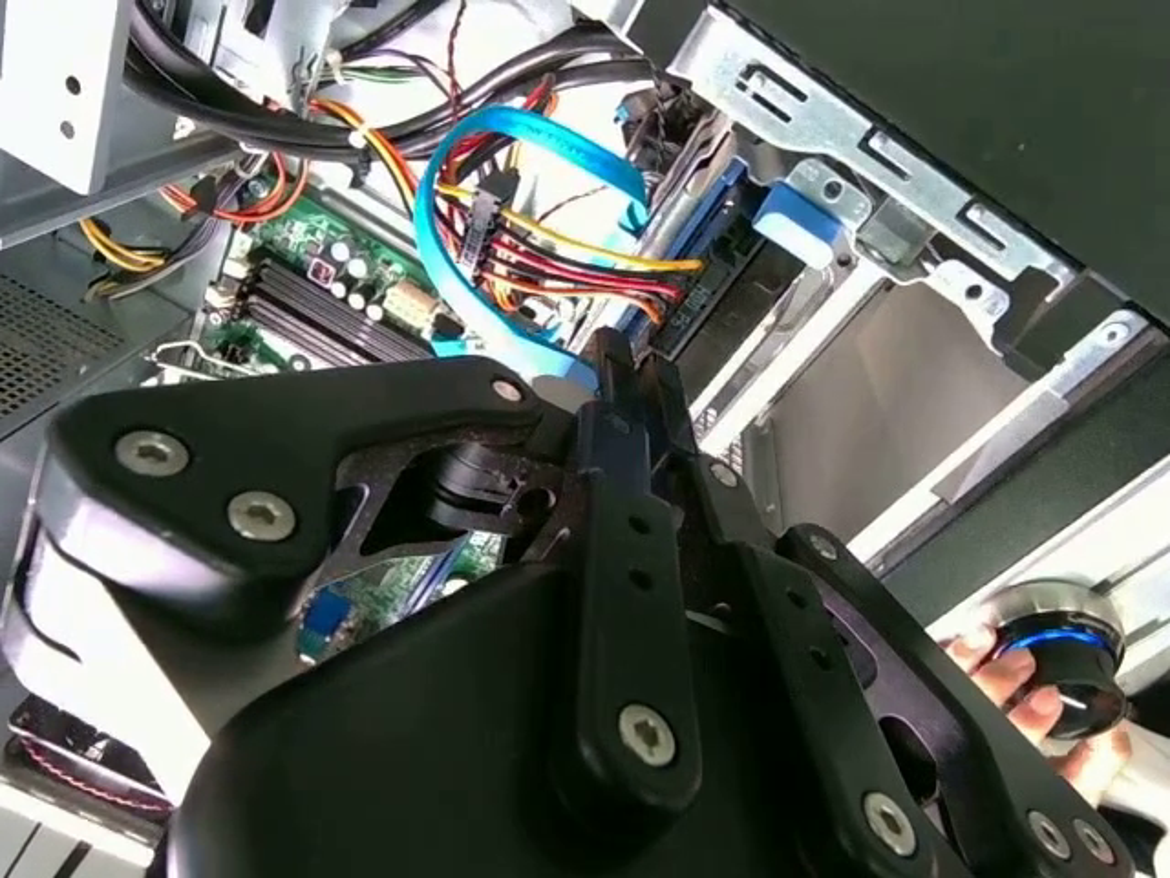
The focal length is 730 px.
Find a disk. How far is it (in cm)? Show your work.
Pixel: (805, 205)
Opposite edges: (790, 254), (820, 208)
Apparent span = sqrt((820 - 790)**2 + (254 - 208)**2) = 55 px
True span ~ 1.1 cm
Distance from the camera = focal length * true span / apparent span = 730 * 1.1 / 55 = 14.6 cm
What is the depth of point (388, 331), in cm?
33.7
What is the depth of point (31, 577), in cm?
7.4
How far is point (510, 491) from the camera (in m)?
0.116
